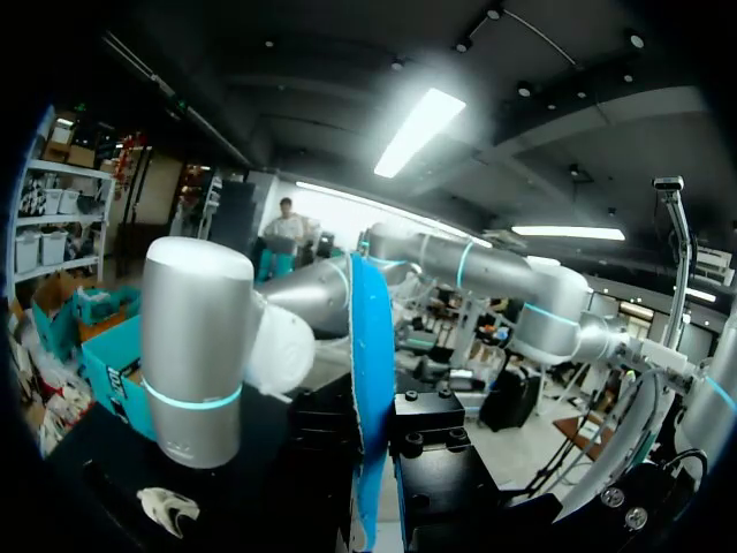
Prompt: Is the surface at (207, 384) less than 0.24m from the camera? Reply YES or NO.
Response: YES.

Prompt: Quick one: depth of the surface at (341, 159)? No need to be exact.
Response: About 4.3m.

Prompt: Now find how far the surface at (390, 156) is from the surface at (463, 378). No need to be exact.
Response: About 2.3m.

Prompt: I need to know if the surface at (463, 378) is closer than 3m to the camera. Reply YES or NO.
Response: YES.

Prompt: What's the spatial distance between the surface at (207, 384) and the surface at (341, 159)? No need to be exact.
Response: About 4.9m.

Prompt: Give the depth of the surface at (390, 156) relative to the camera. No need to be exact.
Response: About 2.3m.

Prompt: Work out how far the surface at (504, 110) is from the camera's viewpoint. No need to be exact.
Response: About 1.7m.

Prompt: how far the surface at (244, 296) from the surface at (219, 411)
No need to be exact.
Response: About 0.1m.

